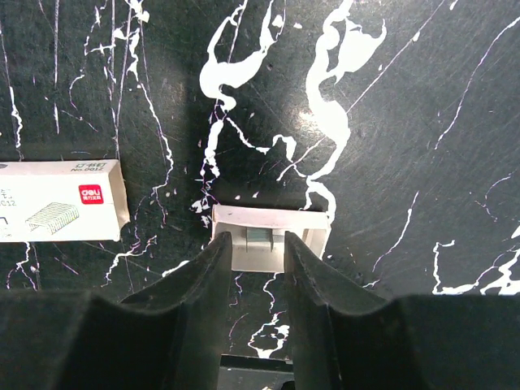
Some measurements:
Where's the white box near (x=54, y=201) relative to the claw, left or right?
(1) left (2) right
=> (1)
